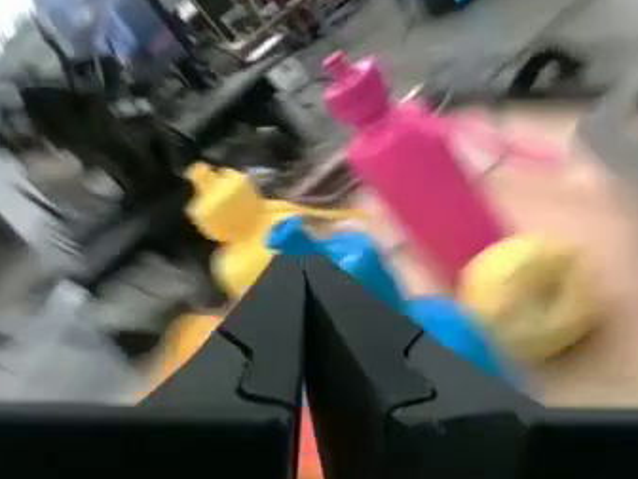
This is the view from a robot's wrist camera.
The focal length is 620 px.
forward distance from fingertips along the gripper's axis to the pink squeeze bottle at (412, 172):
32.0 centimetres
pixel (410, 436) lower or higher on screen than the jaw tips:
lower
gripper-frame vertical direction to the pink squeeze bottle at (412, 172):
down
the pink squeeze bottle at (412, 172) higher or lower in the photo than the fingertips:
higher
